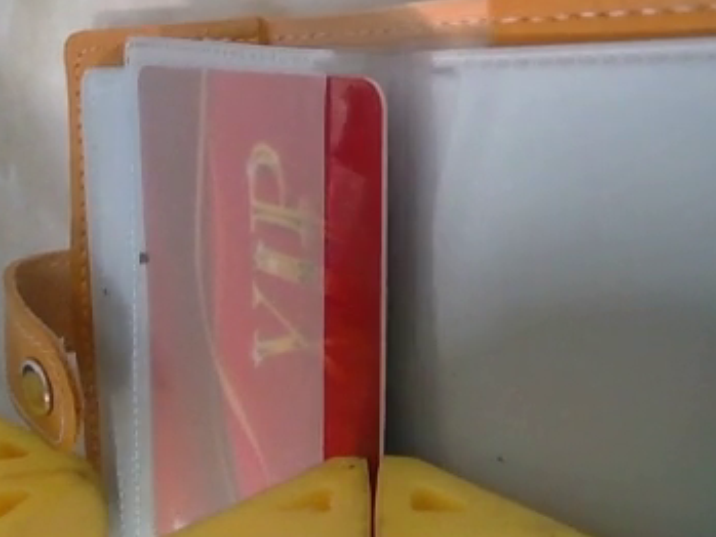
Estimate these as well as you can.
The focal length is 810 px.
Input: How far is the surface at 657,337 from me, looking through this camera in centimeters?
Output: It's 8.0 cm away.
Input: Estimate how far the surface at 427,44 lies from the surface at 618,310 in the physical scene. Use centimeters.
Output: My estimate is 3.7 cm.
Input: farther from camera: the surface at 427,44 than the surface at 130,503? True or false?
Output: False.
Input: Given the surface at 154,255 and the surface at 618,310, return the one closer to the camera.
Output: The surface at 618,310 is nearer.
Input: The surface at 130,503 from the surface at 657,337, distance in centimeters?
Output: Around 9.7 cm, point to point.
Input: For this image, determine the depth of the surface at 696,513. Use centimeters.
Output: Approximately 8.0 cm.
Input: Find the distance between the surface at 536,386 and the camera. Use centimeters.
Output: Looks like 8.9 cm.
Input: How far are the surface at 536,386 and the surface at 696,513 from each other in centimeters?
Output: Around 2.0 cm, point to point.
